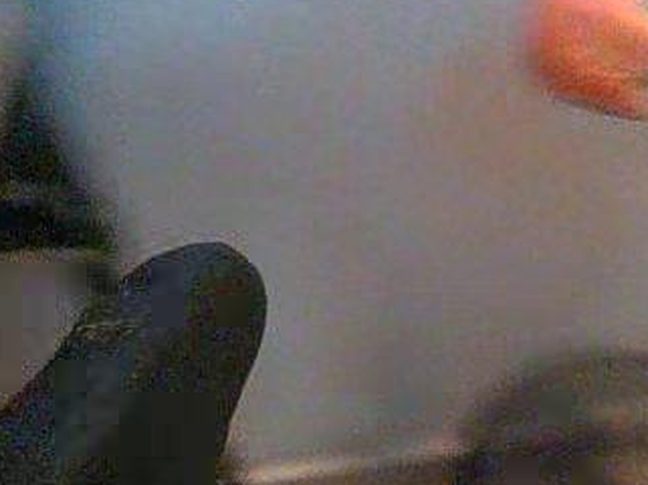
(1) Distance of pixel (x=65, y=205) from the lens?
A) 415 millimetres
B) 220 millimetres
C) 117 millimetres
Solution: A
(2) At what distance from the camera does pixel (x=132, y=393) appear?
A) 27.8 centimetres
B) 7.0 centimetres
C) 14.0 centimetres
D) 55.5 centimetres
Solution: B
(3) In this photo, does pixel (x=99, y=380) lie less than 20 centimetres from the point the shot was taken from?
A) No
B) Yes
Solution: B
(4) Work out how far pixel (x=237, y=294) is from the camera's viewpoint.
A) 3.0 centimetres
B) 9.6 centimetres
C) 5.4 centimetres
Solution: B
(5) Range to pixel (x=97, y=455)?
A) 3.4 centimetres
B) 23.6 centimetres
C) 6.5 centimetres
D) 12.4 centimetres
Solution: C
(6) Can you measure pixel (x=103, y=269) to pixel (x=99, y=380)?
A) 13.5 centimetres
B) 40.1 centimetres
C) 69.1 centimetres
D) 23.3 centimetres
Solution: B
